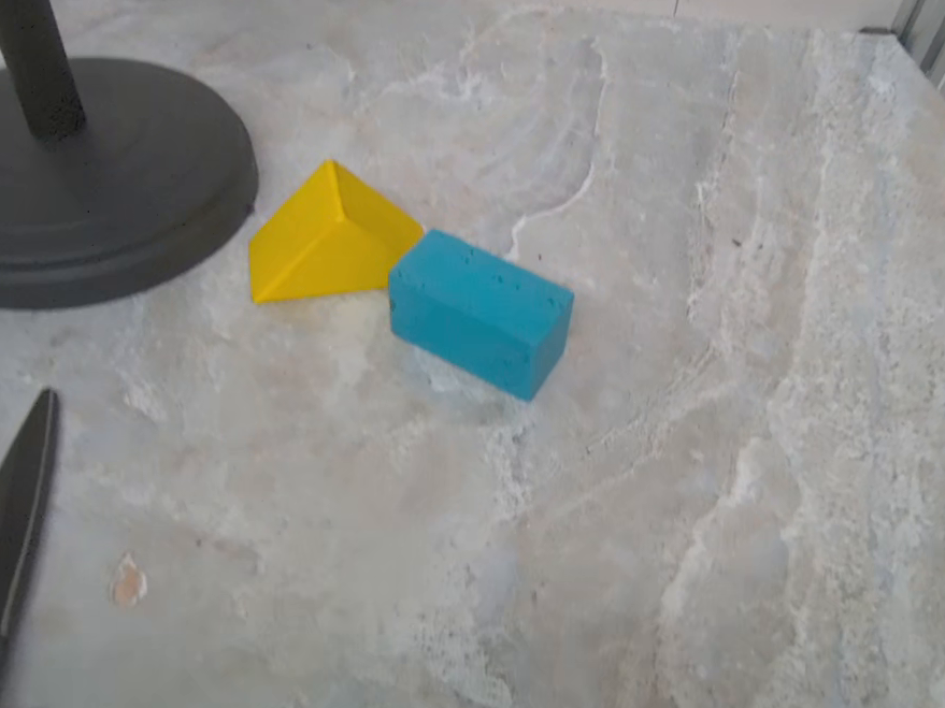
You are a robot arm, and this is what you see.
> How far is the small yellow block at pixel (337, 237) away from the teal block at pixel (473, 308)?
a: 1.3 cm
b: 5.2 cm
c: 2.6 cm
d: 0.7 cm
b
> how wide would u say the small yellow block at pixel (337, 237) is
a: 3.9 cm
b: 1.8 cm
a
